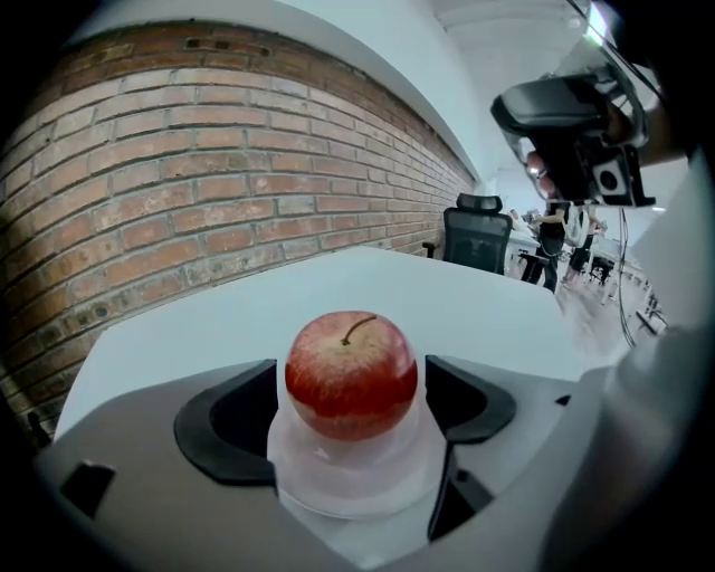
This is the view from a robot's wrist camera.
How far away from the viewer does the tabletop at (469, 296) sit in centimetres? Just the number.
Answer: 26.8
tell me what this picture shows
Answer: a gripper is around a red apple above a white table, with a brick wall, office chairs and some people in the background.
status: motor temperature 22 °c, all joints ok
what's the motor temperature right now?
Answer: 22 °c
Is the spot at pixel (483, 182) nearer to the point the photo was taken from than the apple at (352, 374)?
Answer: No.
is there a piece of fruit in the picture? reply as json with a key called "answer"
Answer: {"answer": "yes"}
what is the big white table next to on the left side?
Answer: the white table is next to a brick wall.
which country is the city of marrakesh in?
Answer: morocco
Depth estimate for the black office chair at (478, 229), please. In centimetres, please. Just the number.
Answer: 102.9
